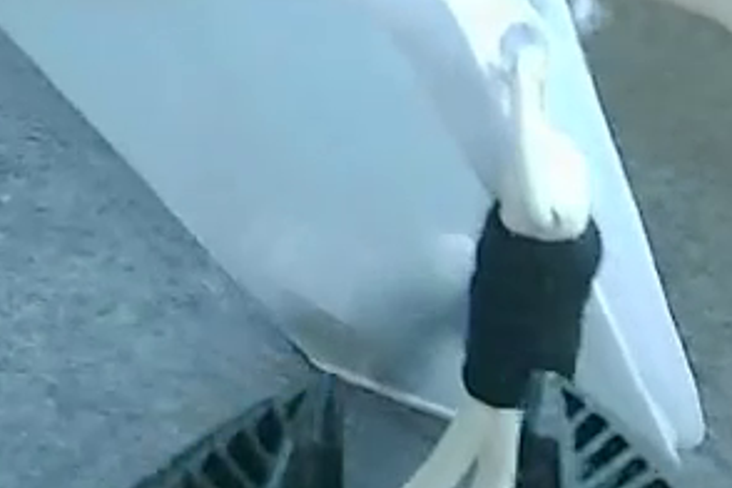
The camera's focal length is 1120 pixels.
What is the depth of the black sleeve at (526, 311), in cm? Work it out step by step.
Real size ≈ 1.5 cm
Edge pixels: (469, 301), (581, 322)
Apparent size = √((581 - 469)² + (322 - 301)²) = 114 px
Depth = focal length · real size / apparent size = 1120 · 1.5 / 114 = 14.7 cm
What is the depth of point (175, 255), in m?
0.374
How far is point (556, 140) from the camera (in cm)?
13.8
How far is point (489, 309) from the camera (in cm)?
14.8
